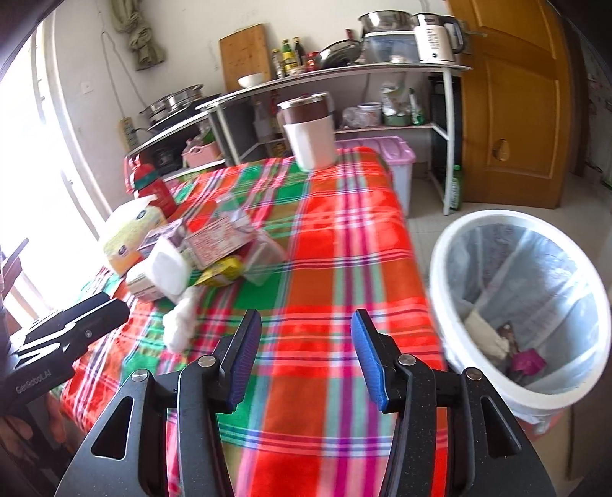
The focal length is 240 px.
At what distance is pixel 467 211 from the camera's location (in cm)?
97.9

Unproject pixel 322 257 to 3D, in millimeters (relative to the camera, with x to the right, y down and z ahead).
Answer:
(18, 0, 234)

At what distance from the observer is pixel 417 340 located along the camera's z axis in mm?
148

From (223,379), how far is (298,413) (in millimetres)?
88

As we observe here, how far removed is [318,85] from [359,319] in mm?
1341

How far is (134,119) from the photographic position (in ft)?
3.356

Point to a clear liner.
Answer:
(523,302)

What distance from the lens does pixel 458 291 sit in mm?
261

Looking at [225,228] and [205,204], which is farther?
[205,204]

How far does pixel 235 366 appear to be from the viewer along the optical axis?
76 millimetres

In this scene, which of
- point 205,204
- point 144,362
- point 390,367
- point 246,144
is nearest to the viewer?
point 390,367

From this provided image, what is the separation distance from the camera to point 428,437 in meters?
0.041

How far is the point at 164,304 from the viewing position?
0.779ft

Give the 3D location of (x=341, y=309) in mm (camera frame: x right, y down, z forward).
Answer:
(30, 42, 187)

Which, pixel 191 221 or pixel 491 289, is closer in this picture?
pixel 491 289

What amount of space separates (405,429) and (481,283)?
0.325 meters

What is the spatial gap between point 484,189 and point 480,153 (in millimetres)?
202

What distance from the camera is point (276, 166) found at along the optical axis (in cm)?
46.3
